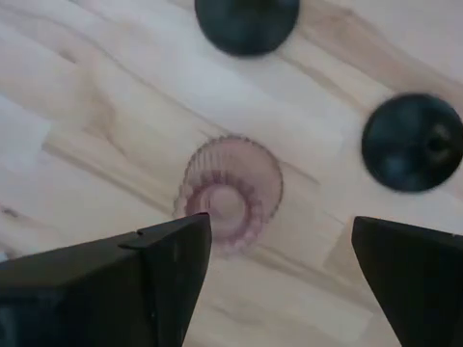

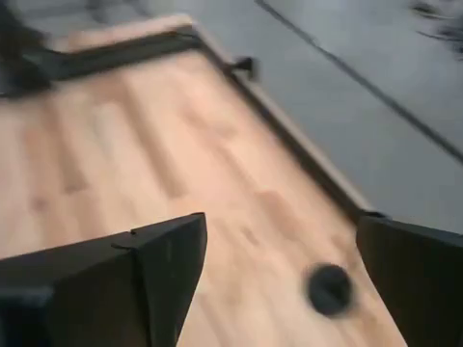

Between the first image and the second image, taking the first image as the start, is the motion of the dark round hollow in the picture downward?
yes
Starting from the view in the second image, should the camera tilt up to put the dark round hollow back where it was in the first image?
no
